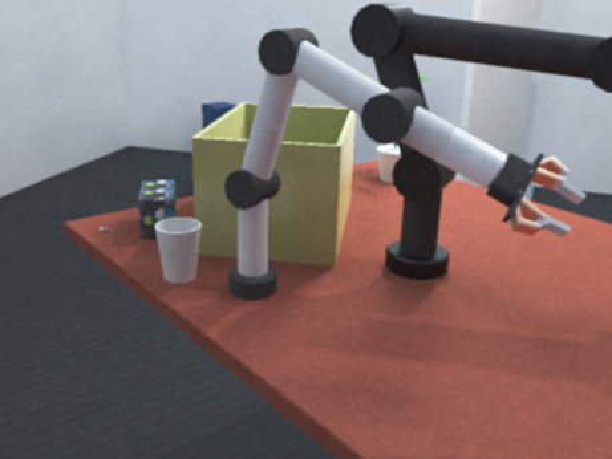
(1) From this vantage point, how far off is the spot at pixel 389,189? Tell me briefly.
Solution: Somewhere near 1.6 m.
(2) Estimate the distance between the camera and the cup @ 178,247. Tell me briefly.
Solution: The depth is 1.0 m.
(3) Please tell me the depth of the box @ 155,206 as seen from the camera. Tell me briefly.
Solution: The depth is 1.2 m.
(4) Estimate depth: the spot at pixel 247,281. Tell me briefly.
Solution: I'd say 1.0 m.
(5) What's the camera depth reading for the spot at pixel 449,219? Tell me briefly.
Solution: 1.4 m, roughly.
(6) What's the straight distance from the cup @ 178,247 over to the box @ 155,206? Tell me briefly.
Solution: They're about 0.2 m apart.
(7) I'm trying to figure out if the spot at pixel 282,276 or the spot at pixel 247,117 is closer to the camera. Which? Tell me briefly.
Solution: The spot at pixel 282,276, by the look of it.
